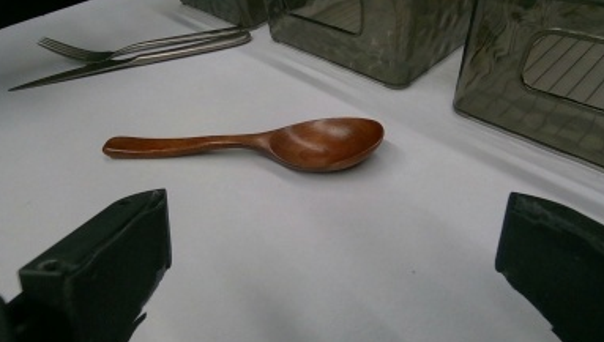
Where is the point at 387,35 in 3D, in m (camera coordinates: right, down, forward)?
(0.055, -0.087, 0.221)

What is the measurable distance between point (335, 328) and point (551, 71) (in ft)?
0.744

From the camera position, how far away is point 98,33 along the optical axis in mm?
394

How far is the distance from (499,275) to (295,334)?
0.285ft

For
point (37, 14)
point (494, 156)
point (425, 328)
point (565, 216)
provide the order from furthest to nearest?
point (37, 14), point (494, 156), point (425, 328), point (565, 216)

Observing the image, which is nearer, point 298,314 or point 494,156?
point 298,314

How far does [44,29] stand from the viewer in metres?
0.428

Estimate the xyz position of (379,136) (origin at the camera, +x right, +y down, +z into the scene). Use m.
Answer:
(0.042, -0.019, 0.188)

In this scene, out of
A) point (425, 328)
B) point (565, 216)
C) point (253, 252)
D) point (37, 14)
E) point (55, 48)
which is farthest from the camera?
point (37, 14)

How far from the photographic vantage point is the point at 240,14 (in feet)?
1.104

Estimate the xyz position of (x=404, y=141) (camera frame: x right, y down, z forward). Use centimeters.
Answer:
(6.1, -1.8, 20.5)

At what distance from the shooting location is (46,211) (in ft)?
0.668

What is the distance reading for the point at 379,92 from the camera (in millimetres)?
242

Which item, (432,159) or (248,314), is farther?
(432,159)

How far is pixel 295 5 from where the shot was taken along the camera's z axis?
10.80 inches

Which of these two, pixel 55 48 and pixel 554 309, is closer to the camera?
pixel 554 309

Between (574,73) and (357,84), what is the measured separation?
0.472ft

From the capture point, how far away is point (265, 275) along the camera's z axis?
0.156m

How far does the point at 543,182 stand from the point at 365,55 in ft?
0.448

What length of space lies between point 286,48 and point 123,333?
27.7 cm

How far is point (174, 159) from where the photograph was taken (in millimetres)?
221

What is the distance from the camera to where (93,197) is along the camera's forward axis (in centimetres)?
20.7
